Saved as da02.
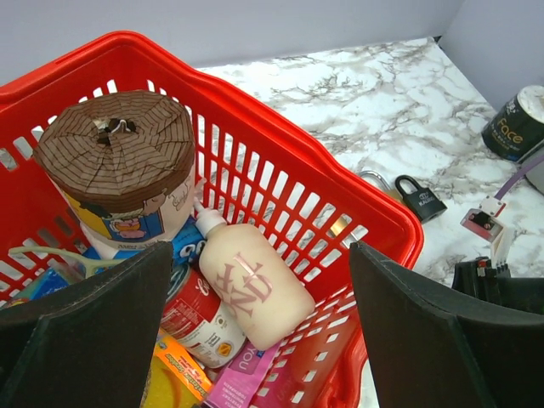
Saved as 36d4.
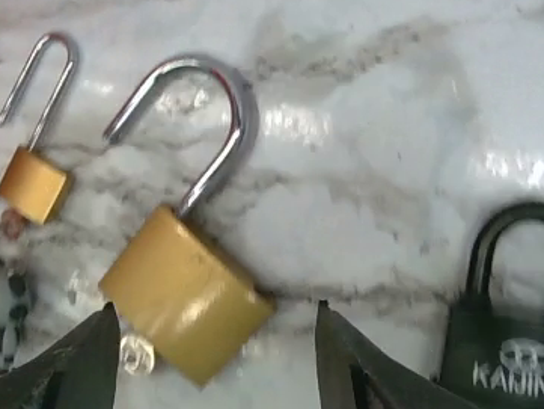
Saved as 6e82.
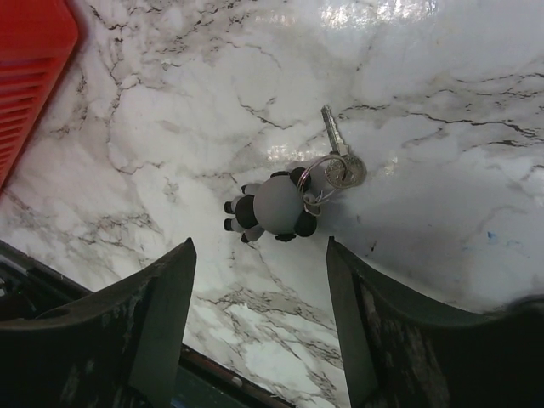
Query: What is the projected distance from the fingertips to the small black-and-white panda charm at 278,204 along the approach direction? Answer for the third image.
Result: 0.009 m.
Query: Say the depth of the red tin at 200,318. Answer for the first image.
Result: 0.331 m.
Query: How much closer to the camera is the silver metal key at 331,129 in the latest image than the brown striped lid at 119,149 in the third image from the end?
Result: 0.112 m.
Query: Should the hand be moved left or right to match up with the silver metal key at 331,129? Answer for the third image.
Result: Right.
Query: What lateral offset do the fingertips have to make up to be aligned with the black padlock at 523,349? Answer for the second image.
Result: 0.105 m to the right.
